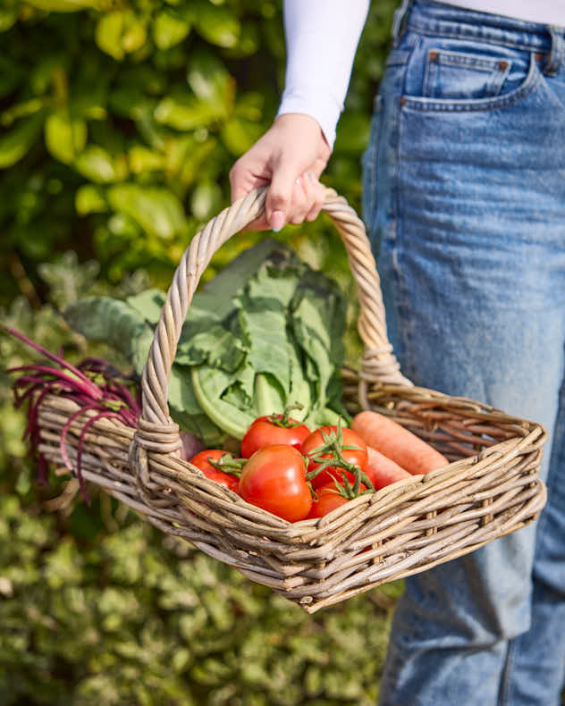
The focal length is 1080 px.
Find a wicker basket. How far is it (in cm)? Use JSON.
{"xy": [349, 529], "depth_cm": 83.7}
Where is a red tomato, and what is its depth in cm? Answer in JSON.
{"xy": [277, 482], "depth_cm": 88.6}
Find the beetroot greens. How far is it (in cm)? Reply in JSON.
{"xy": [79, 390], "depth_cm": 105.4}
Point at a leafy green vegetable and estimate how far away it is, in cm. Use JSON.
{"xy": [238, 341], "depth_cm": 107.2}
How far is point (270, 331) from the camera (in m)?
1.114
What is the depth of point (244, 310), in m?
1.115
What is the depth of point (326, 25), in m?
0.965
